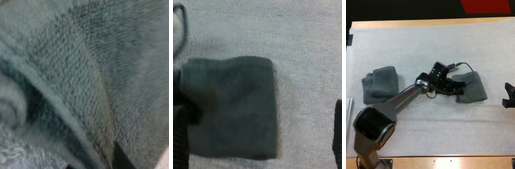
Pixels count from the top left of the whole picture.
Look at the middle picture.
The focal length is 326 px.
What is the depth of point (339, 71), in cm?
48.3
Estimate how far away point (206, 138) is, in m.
0.455
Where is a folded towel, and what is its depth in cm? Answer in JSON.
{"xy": [232, 98], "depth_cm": 48.2}
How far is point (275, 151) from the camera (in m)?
0.436
